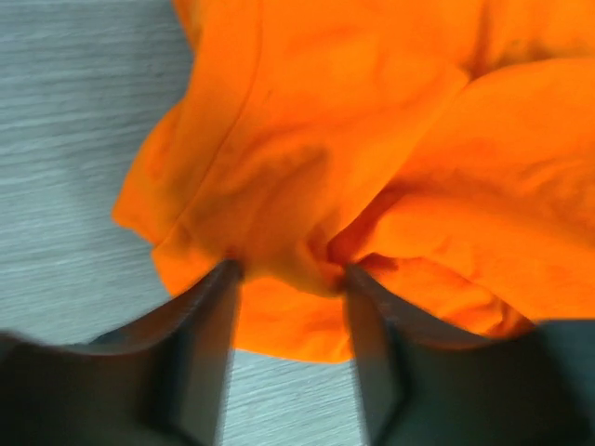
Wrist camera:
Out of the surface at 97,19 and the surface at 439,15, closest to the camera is the surface at 97,19.
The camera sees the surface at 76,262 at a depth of 15.9 centimeters.
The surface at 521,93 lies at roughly 15.8 centimeters from the camera.
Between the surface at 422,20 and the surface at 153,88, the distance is 11.5 centimeters.
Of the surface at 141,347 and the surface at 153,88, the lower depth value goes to the surface at 141,347.
